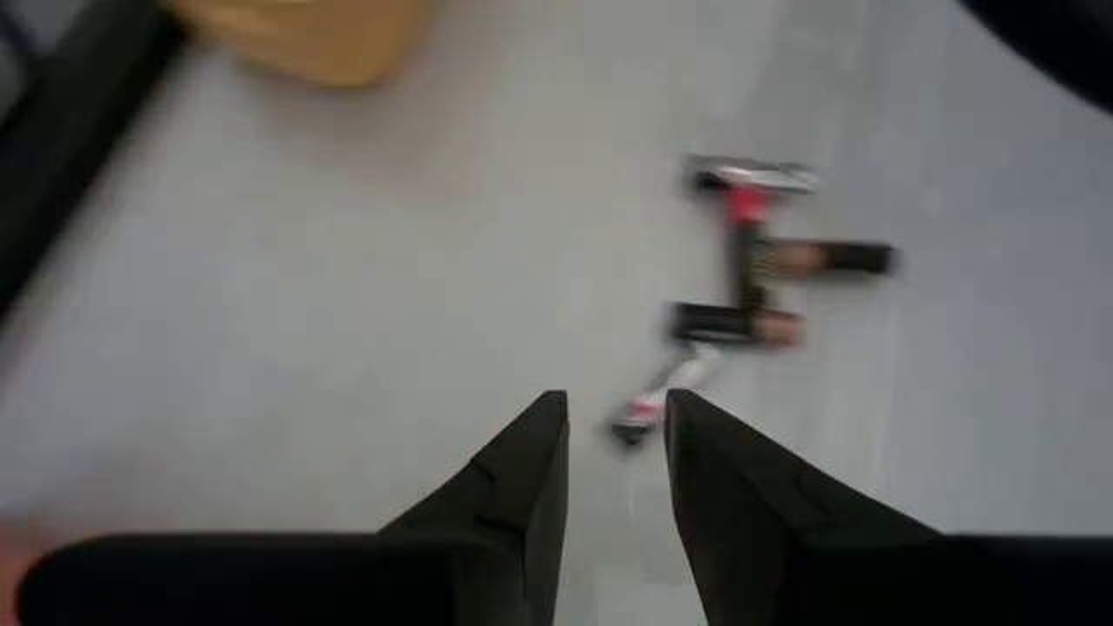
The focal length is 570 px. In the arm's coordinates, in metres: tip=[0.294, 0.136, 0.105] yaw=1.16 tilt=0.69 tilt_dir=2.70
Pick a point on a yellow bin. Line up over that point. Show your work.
Yellow bin: pixel (338, 42)
Spot straight below the gripper: (582, 463)
Offset right in the picture ≈ -0.094 m
Offset up in the picture ≈ 0.154 m
Picture right, in the arm's axes = (cos(yaw), sin(yaw)) = (cos(1.16), sin(1.16)) = (0.399, 0.917)
Picture up, in the arm's axes = (-sin(yaw), cos(yaw)) = (-0.917, 0.399)
Move = offset right × picture right + offset up × picture up = -0.094 × (0.399, 0.917) + 0.154 × (-0.917, 0.399) = (-0.179, -0.025) m
New position = tip + move = (0.294, 0.136) + (-0.179, -0.025) = (0.115, 0.111) m
Length of the move = √((-0.179)² + (-0.025)²) = 0.181 m
Lined up before the move (within 0.02 m)? 0.181 ≥ 0.02, so no
